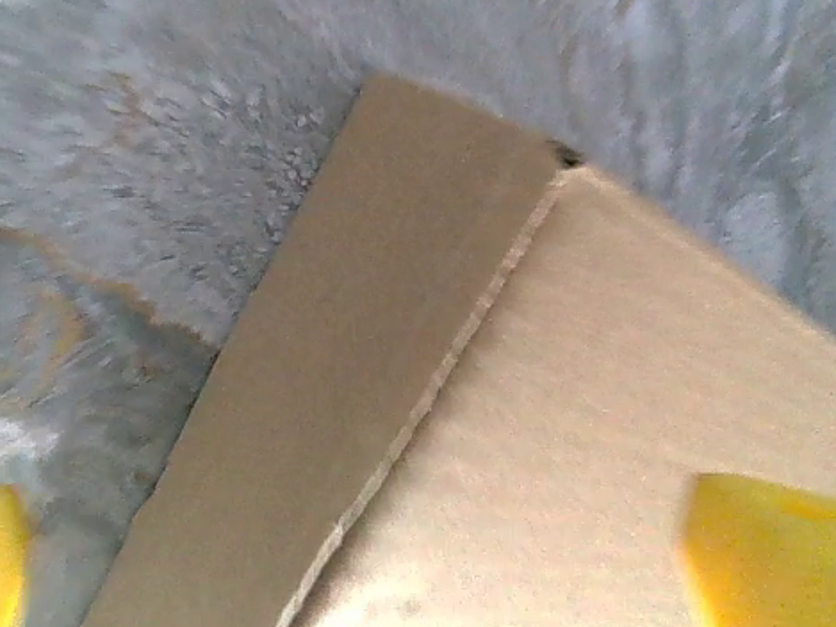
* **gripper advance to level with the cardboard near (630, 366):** 0.037 metres
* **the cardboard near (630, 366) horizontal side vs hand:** right
